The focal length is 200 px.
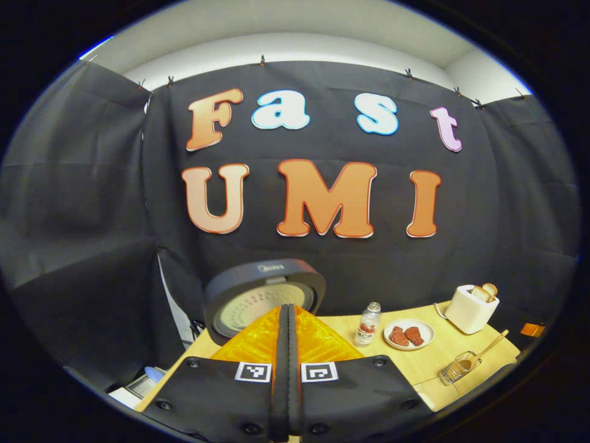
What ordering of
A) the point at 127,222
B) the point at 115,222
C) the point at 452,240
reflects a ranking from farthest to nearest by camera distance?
the point at 452,240, the point at 127,222, the point at 115,222

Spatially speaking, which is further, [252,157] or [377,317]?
[252,157]

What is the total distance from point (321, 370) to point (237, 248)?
73.1 centimetres

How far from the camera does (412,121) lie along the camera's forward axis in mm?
626

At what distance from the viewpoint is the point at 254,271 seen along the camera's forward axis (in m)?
0.250

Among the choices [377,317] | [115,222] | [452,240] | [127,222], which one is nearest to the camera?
[377,317]

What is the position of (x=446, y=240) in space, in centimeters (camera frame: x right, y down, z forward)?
(67.5, 9.4, 67.9)

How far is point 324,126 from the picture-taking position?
0.653 metres

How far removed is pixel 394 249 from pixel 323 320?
0.423 m

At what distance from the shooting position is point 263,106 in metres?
0.652

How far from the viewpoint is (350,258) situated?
0.712 m

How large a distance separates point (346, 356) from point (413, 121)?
0.925 meters

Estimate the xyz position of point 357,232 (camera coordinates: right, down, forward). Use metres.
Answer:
(0.232, 0.047, 0.696)

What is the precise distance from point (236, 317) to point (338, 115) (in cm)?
79.0

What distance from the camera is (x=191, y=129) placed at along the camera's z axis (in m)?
0.675

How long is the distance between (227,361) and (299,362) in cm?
3.5

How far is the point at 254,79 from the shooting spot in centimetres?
63.5

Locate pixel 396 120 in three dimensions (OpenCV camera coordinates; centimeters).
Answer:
(42.5, -46.7, 63.0)

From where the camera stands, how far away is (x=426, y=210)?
67.0 cm

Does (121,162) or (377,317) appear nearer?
(377,317)

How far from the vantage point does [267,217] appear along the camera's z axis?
27.92 inches

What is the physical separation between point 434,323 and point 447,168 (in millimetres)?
732

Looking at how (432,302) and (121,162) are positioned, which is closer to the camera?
(121,162)
